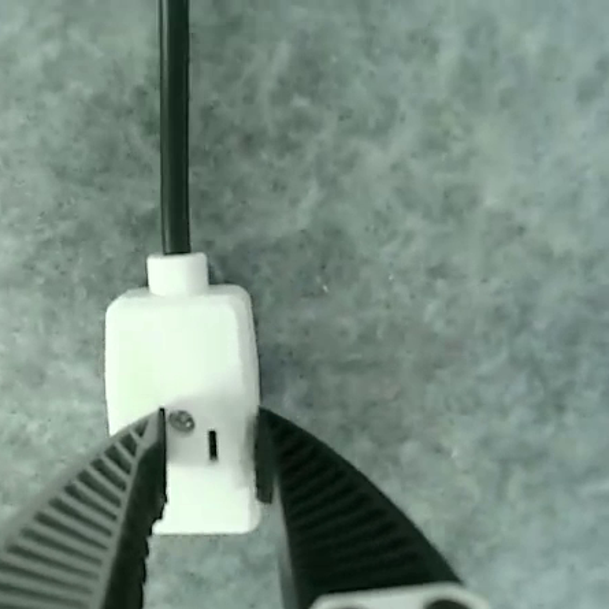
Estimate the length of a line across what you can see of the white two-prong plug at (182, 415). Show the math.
True span ~ 5.3 cm
Endpoints: (182, 255), (182, 533)
Apparent span = 533 - 255 = 278 px
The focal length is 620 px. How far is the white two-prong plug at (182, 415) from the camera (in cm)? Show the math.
Depth = focal length * true span / apparent span = 620 * 5.3 / 278 = 11.8 cm
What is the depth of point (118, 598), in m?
0.08
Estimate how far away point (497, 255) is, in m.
0.12
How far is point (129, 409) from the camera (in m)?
0.12
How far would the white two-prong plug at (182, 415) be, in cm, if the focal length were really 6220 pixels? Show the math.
Depth = focal length * true span / apparent span = 6220 * 5.3 / 278 = 118.6 cm
